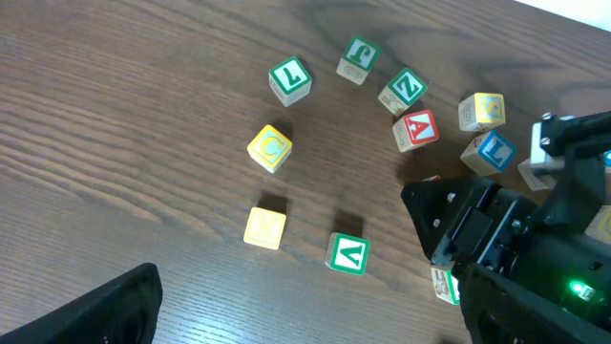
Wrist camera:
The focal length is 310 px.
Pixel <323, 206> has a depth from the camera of 29.9 cm.
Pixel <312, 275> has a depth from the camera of 28.8 cm.
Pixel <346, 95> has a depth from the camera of 32.0 cm.
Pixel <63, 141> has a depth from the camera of 28.7 cm.
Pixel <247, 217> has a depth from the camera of 29.1 cm.
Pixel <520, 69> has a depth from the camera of 34.4 cm.
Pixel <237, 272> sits 28.3 cm from the camera.
